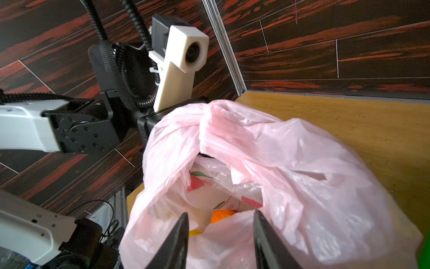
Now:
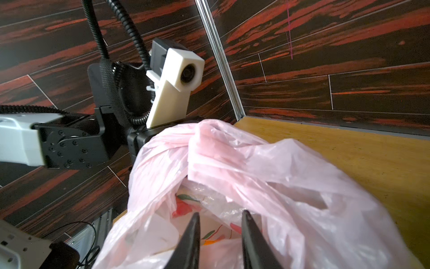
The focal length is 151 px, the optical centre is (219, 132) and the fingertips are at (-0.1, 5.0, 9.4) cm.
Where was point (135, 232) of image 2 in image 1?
[154, 205]
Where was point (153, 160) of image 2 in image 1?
[166, 139]
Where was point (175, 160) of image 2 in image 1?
[188, 138]
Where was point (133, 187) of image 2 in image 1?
[147, 165]
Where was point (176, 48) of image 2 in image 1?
[178, 25]
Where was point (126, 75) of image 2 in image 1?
[127, 57]
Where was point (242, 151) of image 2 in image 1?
[252, 130]
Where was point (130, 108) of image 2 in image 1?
[135, 91]
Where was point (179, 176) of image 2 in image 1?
[192, 152]
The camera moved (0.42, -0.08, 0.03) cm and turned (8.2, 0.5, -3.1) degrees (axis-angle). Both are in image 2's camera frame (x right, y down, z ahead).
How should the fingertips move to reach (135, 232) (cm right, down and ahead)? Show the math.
In image 1: (154, 205)
Lens distortion: small
Without the rotation = (154, 205) rotated by (-8.2, -0.5, 3.1) degrees = (142, 230)
Shift in x = 142 − 135 = 7 px, too small to triangulate
Depth ≈ 10.4 cm
Right of the camera ≈ -5.9 cm
Down from the camera ≈ 6.5 cm
From the fingertips = (right, down, depth) − fingertips = (-5.9, 6.5, 10.4) − (-0.1, 5.0, 9.4) = (-5.8, 1.5, 1.0) cm
Between the fingers? no
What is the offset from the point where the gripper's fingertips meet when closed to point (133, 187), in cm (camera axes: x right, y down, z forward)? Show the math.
In image 1: (147, 165)
Lens distortion: small
Without the rotation = (147, 165) rotated by (-8.2, -0.5, 3.1) degrees = (140, 184)
Shift in x = 140 − 133 = 7 px, too small to triangulate
Depth ≈ 11.8 cm
Right of the camera ≈ -6.8 cm
Down from the camera ≈ 4.0 cm
From the fingertips = (right, down, depth) − fingertips = (-6.8, 4.0, 11.8) − (-0.1, 5.0, 9.4) = (-6.7, -1.0, 2.4) cm
Between the fingers? no
